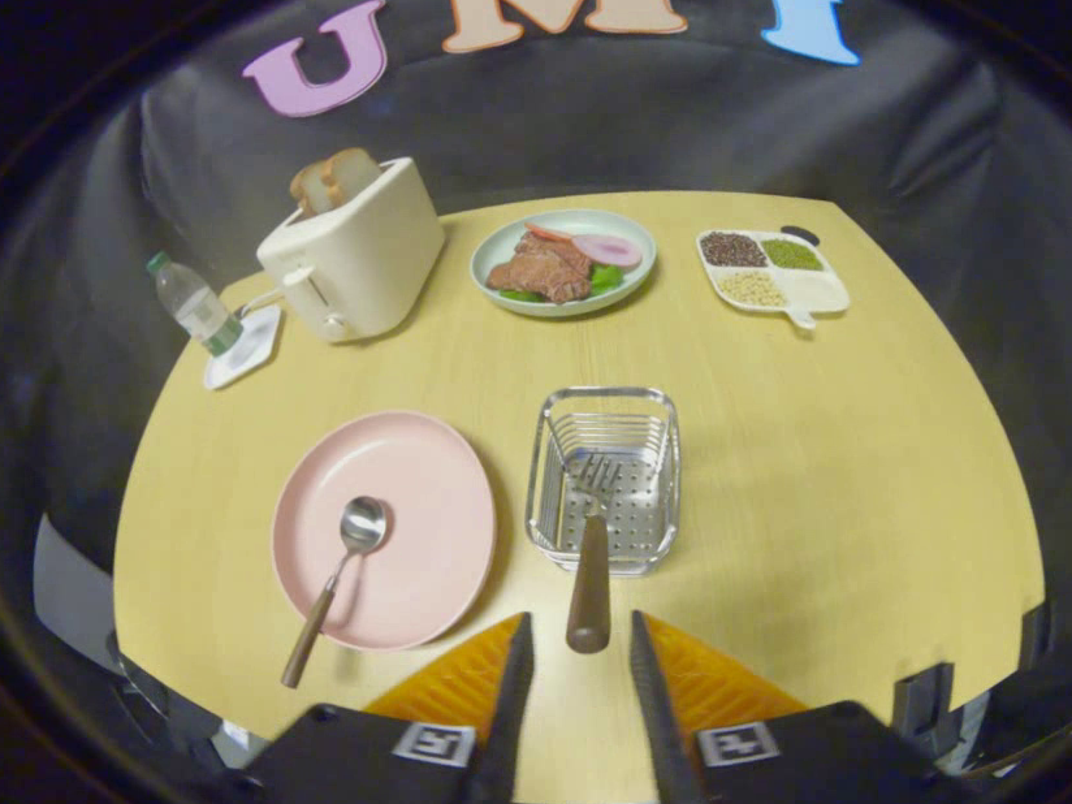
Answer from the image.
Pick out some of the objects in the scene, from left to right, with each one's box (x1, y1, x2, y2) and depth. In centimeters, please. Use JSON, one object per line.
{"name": "white toaster", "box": [258, 157, 445, 342], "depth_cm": 32.4}
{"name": "pink plate", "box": [272, 411, 494, 650], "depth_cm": 29.6}
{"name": "round plate with meat", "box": [470, 209, 657, 317], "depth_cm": 38.7}
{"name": "metal wire basket", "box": [526, 386, 680, 575], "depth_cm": 31.1}
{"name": "white divided tray", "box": [696, 229, 850, 330], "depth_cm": 38.6}

